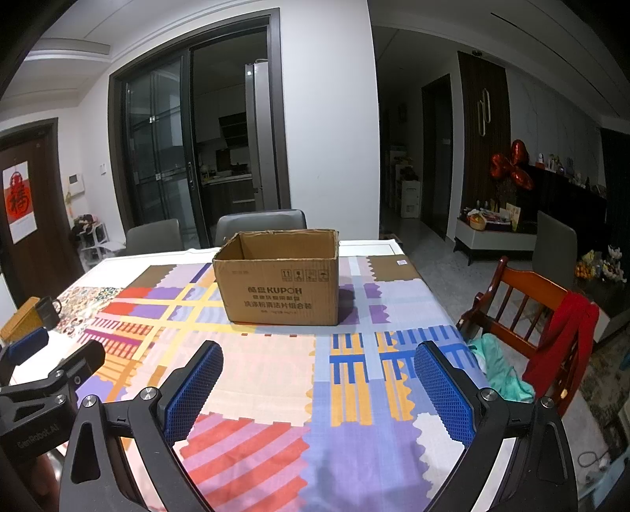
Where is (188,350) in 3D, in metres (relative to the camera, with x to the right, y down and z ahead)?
(-0.257, 0.157, 0.413)

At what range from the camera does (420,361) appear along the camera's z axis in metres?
0.099

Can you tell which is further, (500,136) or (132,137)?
(500,136)

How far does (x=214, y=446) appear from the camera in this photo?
24.7cm

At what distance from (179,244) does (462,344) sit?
1122 mm

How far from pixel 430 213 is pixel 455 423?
3.543 metres

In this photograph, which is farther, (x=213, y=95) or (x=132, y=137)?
(x=213, y=95)

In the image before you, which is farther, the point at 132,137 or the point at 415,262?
the point at 415,262

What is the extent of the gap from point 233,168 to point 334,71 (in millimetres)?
2864

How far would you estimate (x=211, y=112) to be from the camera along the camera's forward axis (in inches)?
113.65

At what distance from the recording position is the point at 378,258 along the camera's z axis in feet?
2.376

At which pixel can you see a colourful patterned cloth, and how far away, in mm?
(276,374), 368 mm

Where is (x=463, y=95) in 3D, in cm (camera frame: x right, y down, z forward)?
(145.2, -176.7, 163.4)

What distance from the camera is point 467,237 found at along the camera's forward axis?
208.5cm

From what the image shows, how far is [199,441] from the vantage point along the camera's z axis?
0.249 meters

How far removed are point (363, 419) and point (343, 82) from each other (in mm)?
1622

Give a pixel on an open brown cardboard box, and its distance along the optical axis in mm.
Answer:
(280,288), 430 mm

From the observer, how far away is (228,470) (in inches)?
8.51

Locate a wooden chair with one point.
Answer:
(528, 311)

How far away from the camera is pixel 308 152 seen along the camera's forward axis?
1388 millimetres
